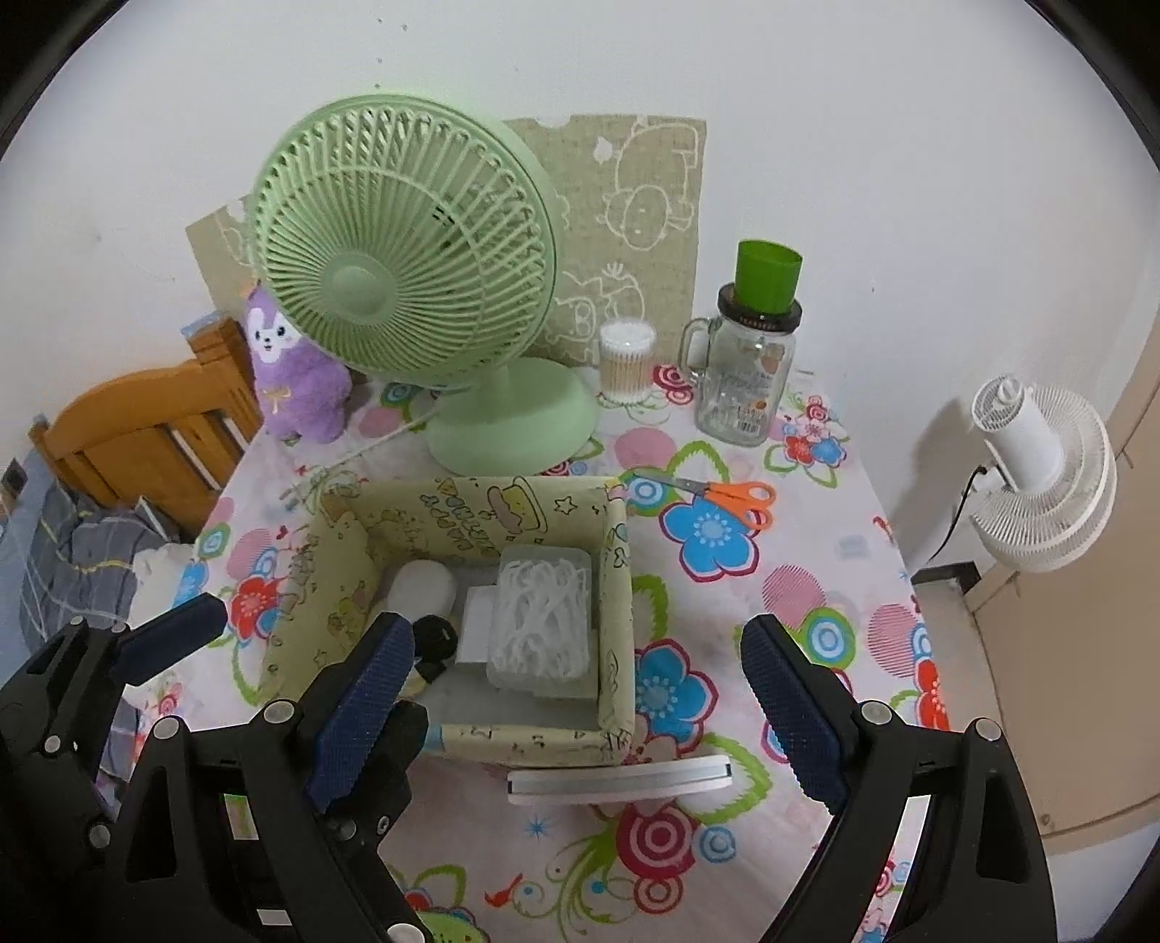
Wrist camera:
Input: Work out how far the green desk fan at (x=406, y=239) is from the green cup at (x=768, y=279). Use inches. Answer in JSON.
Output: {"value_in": 9.9}
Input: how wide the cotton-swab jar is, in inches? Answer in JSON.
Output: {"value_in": 2.1}
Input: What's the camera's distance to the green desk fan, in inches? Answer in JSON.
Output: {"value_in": 7.3}
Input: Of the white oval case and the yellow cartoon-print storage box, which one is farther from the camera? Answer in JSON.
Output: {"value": "white oval case"}
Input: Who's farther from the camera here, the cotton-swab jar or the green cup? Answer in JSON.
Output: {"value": "cotton-swab jar"}
